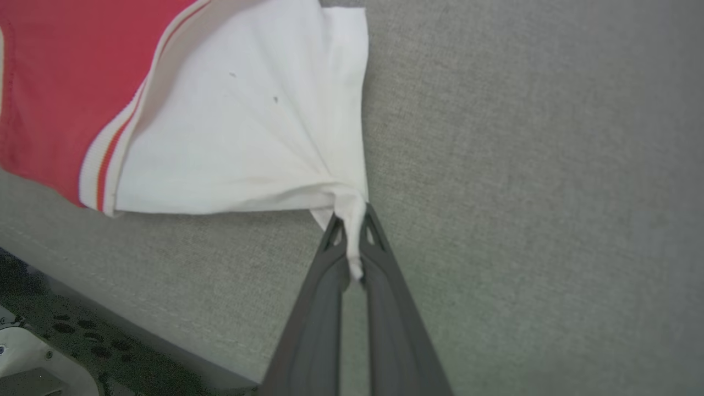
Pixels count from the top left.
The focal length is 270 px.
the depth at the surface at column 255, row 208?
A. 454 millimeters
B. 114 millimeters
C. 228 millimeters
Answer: B
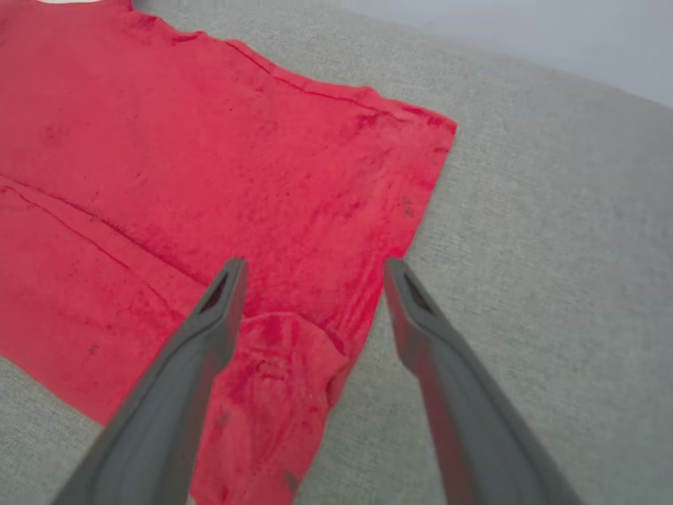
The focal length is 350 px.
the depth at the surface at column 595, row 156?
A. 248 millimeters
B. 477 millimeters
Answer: A
